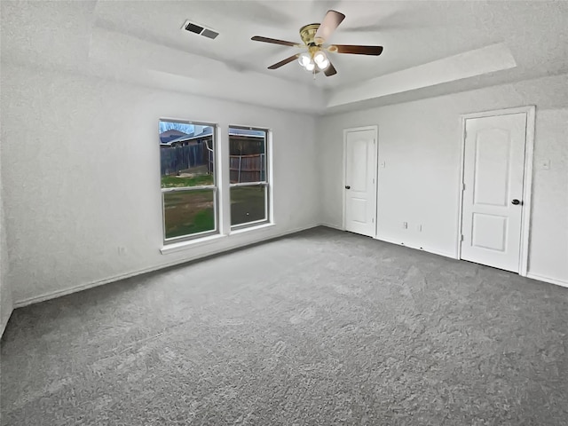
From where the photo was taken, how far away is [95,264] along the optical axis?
351cm

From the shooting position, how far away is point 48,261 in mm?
3162

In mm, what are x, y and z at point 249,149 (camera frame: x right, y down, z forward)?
(-607, -1127, 5297)

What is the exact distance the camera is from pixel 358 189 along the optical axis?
579 centimetres

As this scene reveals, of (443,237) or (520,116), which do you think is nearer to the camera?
(520,116)

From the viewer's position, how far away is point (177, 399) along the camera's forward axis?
1815 millimetres

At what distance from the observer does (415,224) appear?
4.96 m

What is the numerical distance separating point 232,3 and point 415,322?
3140 mm

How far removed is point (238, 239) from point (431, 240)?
10.3 feet

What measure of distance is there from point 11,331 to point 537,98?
5.93 m

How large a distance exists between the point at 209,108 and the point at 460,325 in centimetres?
410

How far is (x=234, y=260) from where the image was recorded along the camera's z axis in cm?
441

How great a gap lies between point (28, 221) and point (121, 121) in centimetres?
146

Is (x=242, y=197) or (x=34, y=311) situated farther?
(x=242, y=197)

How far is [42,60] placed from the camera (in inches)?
110

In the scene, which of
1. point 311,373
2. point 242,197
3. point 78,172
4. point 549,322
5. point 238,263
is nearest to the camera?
point 311,373

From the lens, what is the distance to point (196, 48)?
333 cm

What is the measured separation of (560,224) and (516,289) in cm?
96

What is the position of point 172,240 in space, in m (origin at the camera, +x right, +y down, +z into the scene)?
(-1.61, 0.40, 4.31)

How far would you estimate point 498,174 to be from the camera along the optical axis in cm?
395

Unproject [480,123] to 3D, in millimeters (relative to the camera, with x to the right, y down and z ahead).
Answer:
(2677, -1215, 4062)

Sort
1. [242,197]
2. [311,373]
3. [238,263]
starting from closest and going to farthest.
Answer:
[311,373]
[238,263]
[242,197]

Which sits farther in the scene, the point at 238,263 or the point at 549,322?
the point at 238,263
